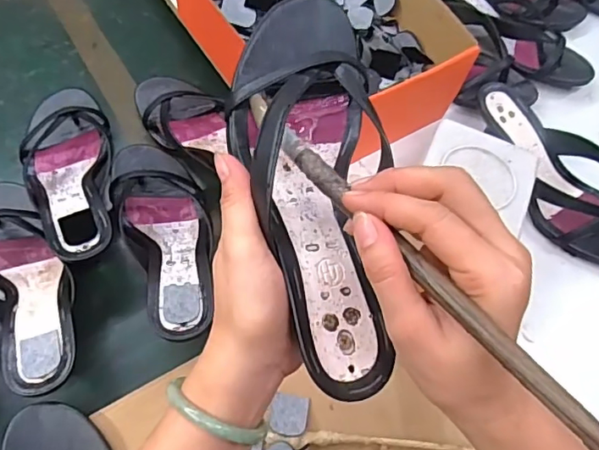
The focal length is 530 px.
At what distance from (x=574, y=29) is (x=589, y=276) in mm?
372

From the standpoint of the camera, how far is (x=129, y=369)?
506 mm

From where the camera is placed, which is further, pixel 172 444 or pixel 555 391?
pixel 172 444

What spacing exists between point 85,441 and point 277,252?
0.259 meters

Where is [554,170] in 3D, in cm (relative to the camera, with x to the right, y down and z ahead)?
(27.5, -5.8, 57.6)

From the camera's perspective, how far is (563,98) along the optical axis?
671 millimetres

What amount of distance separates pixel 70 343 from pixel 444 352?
1.074 ft

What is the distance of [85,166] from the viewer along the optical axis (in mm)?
577

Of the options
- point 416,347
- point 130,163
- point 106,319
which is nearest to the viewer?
point 416,347

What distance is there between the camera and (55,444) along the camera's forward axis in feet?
1.360

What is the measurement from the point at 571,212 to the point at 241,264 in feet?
1.388

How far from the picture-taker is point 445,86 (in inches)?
22.13

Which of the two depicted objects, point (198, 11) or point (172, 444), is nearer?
point (172, 444)

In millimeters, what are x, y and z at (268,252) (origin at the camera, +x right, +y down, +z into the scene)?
(-16, 14, 278)

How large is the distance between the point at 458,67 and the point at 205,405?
0.428 metres

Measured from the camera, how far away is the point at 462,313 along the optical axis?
9.13 inches

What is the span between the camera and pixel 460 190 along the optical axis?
24.6cm

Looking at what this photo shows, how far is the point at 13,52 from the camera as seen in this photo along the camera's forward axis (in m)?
0.661

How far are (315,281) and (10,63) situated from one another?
559 millimetres

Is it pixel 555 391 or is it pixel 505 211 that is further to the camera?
pixel 505 211

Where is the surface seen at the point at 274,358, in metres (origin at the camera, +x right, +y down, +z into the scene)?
(-0.013, 0.070, 0.281)

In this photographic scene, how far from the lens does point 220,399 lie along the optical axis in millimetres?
273

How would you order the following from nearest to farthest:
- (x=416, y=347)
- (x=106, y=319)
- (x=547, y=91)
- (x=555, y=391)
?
(x=555, y=391) → (x=416, y=347) → (x=106, y=319) → (x=547, y=91)
